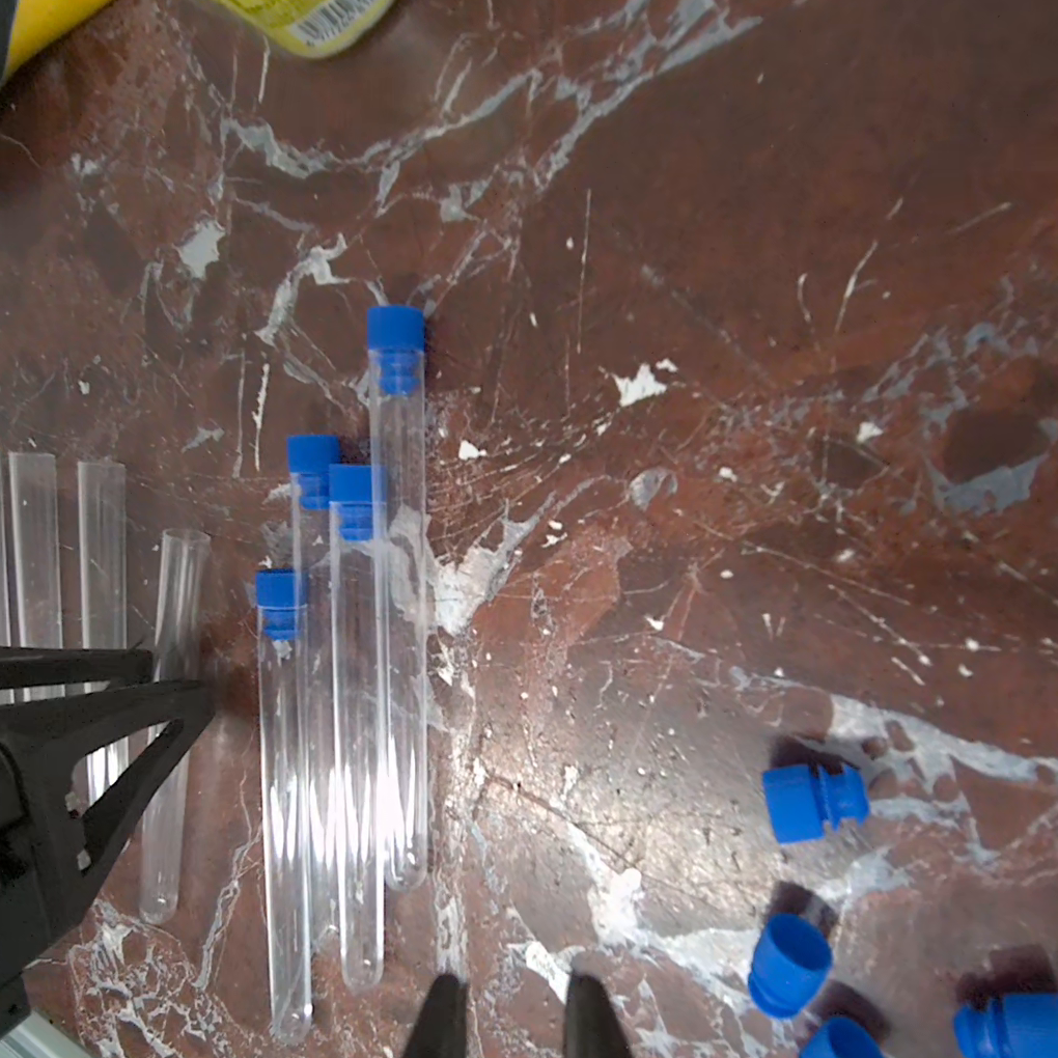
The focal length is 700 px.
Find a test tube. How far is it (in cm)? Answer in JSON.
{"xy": [287, 840], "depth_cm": 24.7}
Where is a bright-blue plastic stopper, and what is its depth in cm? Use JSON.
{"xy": [1013, 1030], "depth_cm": 14.2}
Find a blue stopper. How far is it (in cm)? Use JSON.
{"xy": [792, 952], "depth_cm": 16.0}
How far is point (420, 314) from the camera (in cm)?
18.8
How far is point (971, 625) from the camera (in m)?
0.146
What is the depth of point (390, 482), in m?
0.201
